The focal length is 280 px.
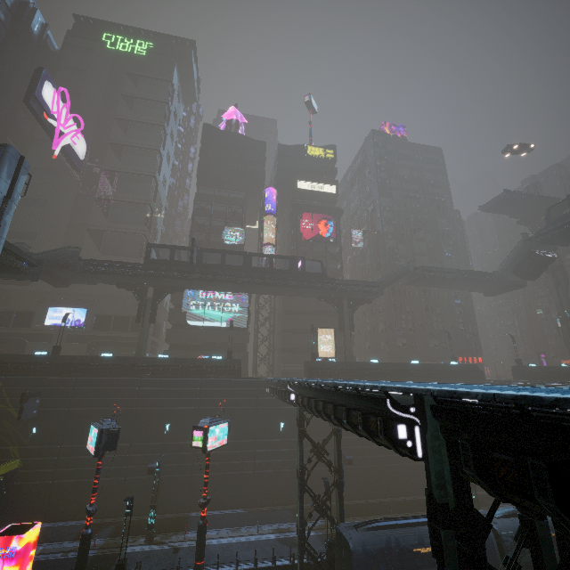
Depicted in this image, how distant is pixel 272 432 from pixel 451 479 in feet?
89.1

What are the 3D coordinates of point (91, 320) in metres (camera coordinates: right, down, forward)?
(-29.63, 5.38, 43.59)

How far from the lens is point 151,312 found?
34.8 m

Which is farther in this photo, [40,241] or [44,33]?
[44,33]

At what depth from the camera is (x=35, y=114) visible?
39.3 m

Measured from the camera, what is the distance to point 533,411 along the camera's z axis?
164 inches

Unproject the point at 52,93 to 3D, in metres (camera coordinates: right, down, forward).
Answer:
(-33.63, -27.69, 41.31)

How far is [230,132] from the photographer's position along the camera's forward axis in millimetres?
53719

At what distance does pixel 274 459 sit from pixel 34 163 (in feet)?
199

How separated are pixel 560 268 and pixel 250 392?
185 ft

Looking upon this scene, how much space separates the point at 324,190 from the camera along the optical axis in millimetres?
53750

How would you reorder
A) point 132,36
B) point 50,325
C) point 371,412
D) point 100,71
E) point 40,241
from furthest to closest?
point 132,36, point 100,71, point 40,241, point 50,325, point 371,412

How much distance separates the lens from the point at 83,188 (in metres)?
49.6

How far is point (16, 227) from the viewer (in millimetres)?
45500

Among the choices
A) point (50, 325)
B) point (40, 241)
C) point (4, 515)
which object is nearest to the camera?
point (4, 515)

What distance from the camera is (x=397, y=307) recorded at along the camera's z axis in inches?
1923

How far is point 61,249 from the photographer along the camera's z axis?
28781mm

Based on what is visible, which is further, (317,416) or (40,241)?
(40,241)

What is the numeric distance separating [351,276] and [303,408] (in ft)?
167

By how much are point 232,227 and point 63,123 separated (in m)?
30.1

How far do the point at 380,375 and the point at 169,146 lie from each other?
61291 mm

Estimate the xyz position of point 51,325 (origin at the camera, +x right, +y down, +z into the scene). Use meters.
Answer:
(-34.53, 5.99, 42.09)

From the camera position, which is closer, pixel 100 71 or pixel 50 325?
pixel 50 325
